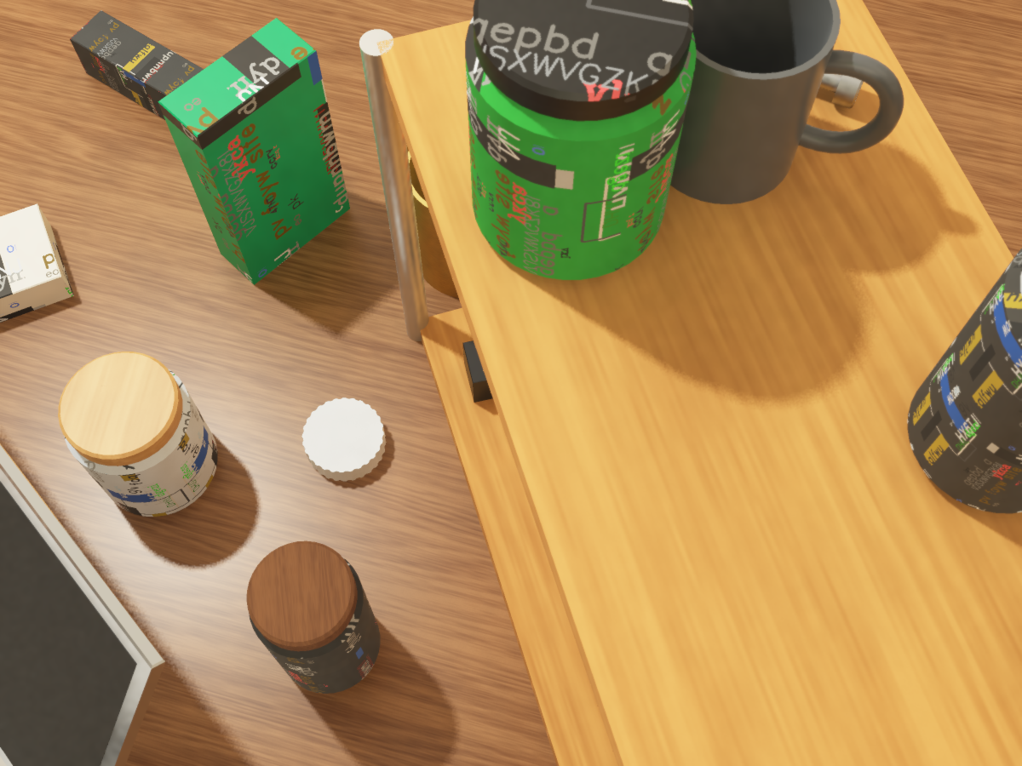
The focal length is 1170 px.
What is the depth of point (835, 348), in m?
0.51
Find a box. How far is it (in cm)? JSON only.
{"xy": [260, 149], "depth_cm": 76.6}
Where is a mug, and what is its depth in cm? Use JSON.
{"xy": [767, 110], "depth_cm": 48.1}
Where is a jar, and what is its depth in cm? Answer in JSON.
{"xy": [138, 433], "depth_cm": 70.7}
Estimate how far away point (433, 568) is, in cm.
77.7
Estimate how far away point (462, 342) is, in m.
0.83
